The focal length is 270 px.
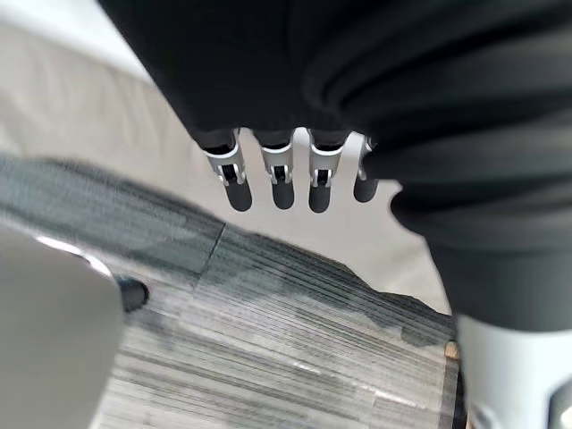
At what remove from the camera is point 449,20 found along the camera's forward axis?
42 mm

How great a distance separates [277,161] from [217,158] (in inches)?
1.42

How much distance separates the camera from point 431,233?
6.3 centimetres

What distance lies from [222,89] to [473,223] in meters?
0.069

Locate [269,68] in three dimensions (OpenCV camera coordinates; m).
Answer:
(-0.006, -0.037, 0.065)

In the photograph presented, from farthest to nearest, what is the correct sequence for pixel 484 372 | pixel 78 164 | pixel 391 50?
1. pixel 78 164
2. pixel 484 372
3. pixel 391 50

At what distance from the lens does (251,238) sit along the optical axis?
54.9cm

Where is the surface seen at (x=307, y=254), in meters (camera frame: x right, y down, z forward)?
(0.031, 0.068, 0.585)

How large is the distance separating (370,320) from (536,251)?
0.619 m

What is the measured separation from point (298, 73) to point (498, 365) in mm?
90

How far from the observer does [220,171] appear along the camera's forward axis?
0.139m

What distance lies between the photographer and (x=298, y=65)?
0.204 feet

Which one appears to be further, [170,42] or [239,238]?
[239,238]

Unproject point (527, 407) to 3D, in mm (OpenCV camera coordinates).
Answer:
(62, 49, 71)

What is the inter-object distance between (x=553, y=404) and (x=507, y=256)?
0.048 metres

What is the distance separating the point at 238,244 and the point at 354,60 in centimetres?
50.7

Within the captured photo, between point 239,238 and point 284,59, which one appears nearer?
point 284,59

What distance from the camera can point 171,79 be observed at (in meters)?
0.072

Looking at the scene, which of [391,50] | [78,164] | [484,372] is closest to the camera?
[391,50]

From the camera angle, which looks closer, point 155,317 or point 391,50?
point 391,50

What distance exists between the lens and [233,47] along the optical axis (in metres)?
0.061

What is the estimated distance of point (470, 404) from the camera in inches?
3.23

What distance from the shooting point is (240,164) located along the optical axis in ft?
0.459
